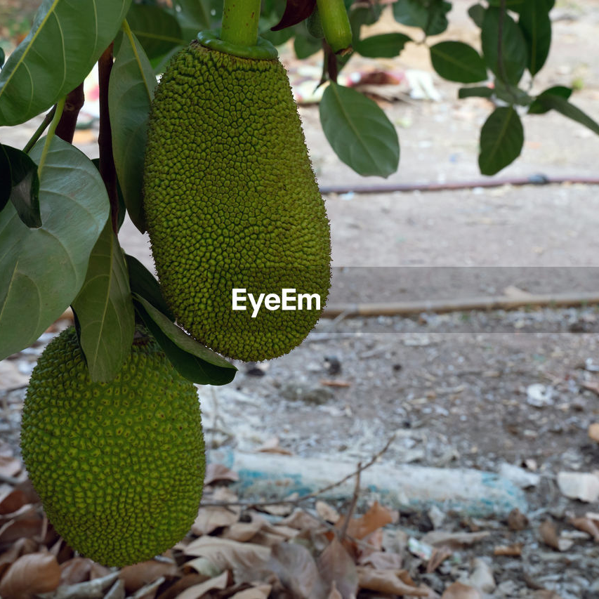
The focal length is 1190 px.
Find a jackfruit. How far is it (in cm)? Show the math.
Location: (235, 201)
Opposite edges: (208, 34), (256, 361)
Size in pixels = √((256 − 208)² + (361 − 34)²) = 331 px
Physical size ≈ 30.7 cm
Distance from the camera = focal length × physical size / size in pixels = 1190 × 30.7 / 331 = 110.4 cm
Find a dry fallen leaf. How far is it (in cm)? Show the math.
Location: (229, 553)
Opposite edges: (185, 546), (267, 560)
Size in pixels = √((267 − 185)² + (560 − 546)²) = 83 px
Physical size ≈ 13.1 cm
Distance from the camera = focal length × physical size / size in pixels = 1190 × 13.1 / 83 = 187.8 cm
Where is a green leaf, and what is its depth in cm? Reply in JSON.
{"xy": [31, 262], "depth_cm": 104.5}
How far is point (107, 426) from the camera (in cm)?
120.4
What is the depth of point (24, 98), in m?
1.052
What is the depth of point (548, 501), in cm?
230.3
